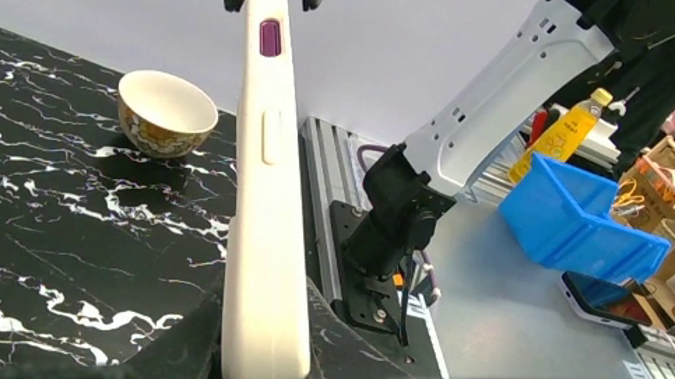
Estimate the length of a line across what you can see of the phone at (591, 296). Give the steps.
Actual size ≈ 14.9 cm
Edges: (562, 281), (646, 325)
Size in pixels = √((646 − 562)² + (325 − 281)²) = 95 px
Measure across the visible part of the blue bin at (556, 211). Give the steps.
Actual size ≈ 26.2 cm
Edges: (506, 197), (665, 255)
Size in pixels = √((665 − 506)² + (255 − 197)²) = 169 px
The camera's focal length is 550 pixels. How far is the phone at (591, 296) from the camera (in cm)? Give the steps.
Distance = focal length × actual size / size in pixels = 550 × 14.9 / 95 = 86.3 cm
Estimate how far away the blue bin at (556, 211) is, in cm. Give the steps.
Distance = focal length × actual size / size in pixels = 550 × 26.2 / 169 = 85.3 cm
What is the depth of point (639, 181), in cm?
347.7
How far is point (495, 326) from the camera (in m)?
0.686
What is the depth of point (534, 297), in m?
0.779
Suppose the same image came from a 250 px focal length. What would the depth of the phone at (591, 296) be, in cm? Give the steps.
Distance = focal length × actual size / size in pixels = 250 × 14.9 / 95 = 39.2 cm
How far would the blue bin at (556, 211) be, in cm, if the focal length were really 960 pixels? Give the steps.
Distance = focal length × actual size / size in pixels = 960 × 26.2 / 169 = 148.8 cm
